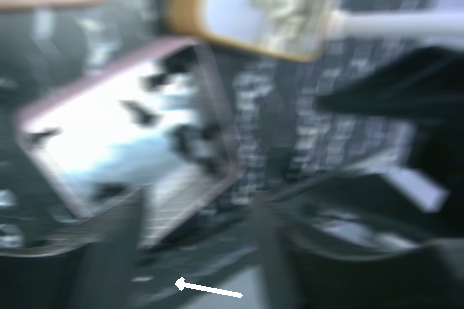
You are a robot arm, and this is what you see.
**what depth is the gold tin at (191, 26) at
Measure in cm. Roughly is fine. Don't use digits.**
twenty-five centimetres

